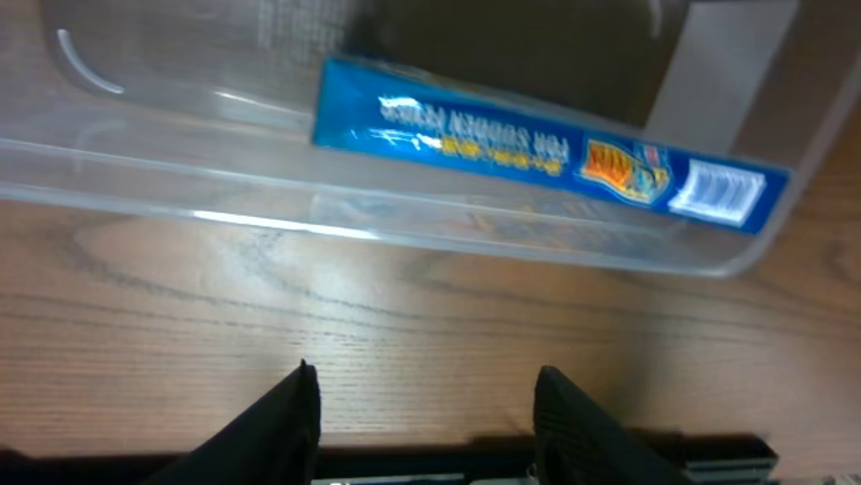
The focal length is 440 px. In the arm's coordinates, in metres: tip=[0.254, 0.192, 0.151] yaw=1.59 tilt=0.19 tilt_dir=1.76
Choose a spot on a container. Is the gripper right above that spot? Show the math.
Container: at (159, 88)
Going straight down, the gripper lands at: (373, 190)
Error right in the picture ≈ -0.099 m
Error up in the picture ≈ 0.056 m
Picture right, in the arm's axes = (cos(yaw), sin(yaw)) = (cos(1.59), sin(1.59)) = (-0.019, 1.000)
Picture up, in the arm's axes = (-sin(yaw), cos(yaw)) = (-1.000, -0.019)
Move = error right × picture right + error up × picture up = -0.099 × (-0.019, 1.000) + 0.056 × (-1.000, -0.019) = (-0.054, -0.100) m
New position = tip + move = (0.254, 0.192) + (-0.054, -0.100) = (0.200, 0.092) m
Length of the move = √((-0.054)² + (-0.100)²) = 0.114 m
Lined up (within 0.02 m)? 0.114 ≥ 0.02, so no
